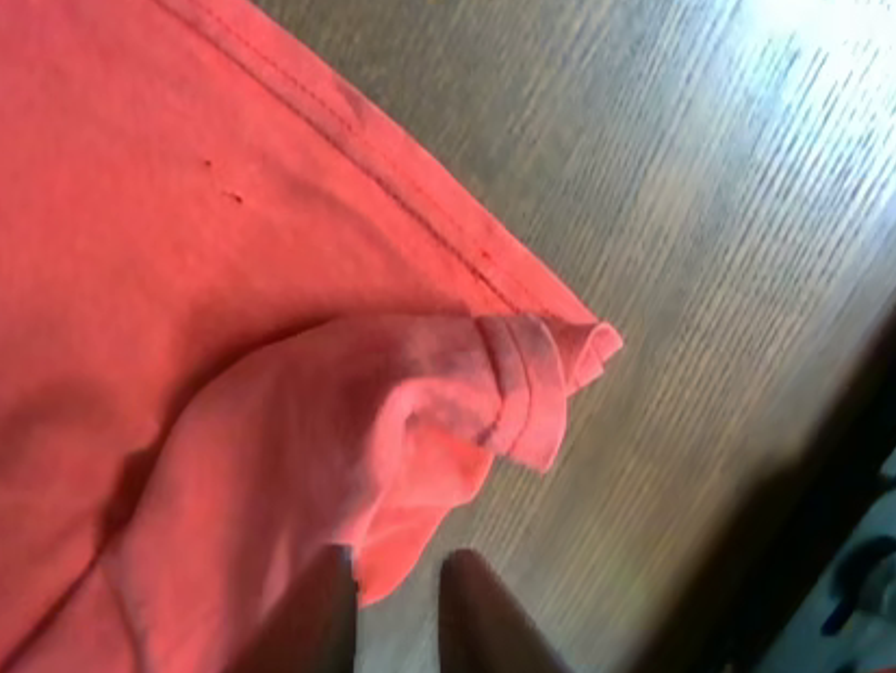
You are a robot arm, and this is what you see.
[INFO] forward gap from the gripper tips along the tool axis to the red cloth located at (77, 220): 119 mm.
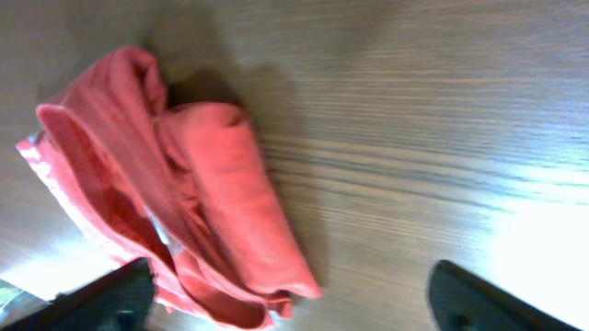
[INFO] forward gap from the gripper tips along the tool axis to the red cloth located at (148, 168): 102 mm.
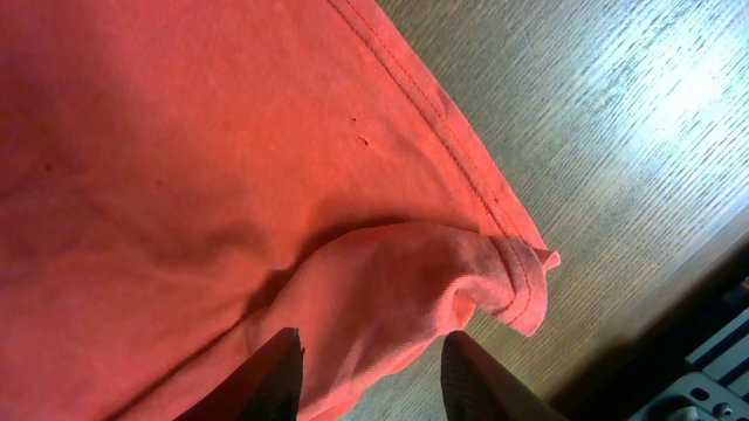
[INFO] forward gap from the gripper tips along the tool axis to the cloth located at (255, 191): 110 mm.
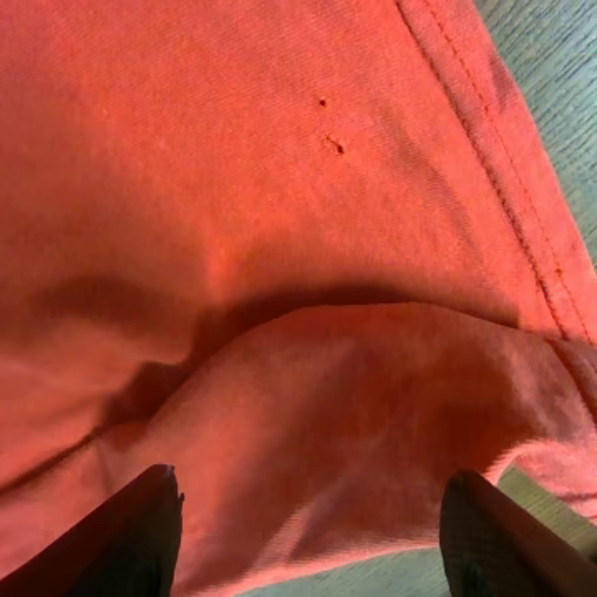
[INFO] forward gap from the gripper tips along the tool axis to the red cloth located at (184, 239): 72 mm.
